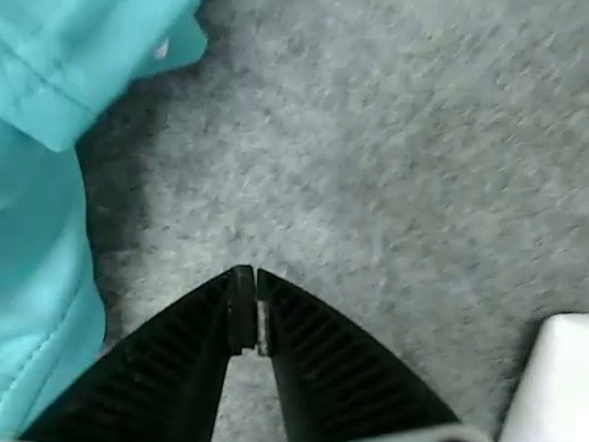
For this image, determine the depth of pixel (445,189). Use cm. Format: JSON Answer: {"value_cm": 16.5}
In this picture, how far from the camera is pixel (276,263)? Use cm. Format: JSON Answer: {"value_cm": 17.0}
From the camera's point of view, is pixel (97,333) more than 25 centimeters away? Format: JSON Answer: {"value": false}
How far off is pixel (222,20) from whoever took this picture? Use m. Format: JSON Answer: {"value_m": 0.142}
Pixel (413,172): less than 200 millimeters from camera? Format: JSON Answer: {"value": true}
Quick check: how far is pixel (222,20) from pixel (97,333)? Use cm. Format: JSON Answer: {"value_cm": 9.4}
